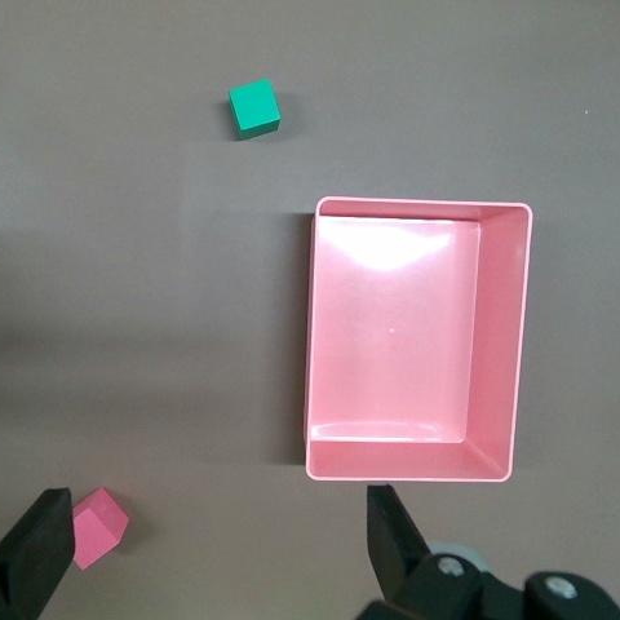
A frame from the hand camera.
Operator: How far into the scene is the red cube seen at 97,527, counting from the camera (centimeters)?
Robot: ~60.8 centimeters
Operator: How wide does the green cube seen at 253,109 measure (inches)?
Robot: ~2.1 inches
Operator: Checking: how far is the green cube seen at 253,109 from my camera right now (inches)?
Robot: ~23.2 inches
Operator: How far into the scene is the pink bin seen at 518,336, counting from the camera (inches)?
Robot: ~23.0 inches
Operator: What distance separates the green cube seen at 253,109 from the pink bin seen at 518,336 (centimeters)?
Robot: ~41.1 centimeters
